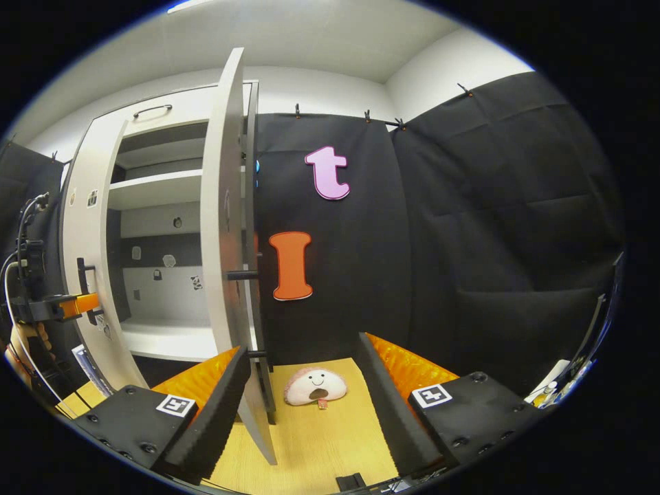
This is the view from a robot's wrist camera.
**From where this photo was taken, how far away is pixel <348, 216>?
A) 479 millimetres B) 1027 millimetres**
B) 1027 millimetres

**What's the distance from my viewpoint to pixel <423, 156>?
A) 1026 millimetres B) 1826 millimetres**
A) 1026 millimetres

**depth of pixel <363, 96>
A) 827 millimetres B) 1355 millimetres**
B) 1355 millimetres

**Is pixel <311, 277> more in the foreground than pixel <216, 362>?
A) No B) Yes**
A) No

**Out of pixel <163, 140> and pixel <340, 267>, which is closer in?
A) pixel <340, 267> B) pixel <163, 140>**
B) pixel <163, 140>

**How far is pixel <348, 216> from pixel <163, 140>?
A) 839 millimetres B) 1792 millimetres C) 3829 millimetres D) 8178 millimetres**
A) 839 millimetres

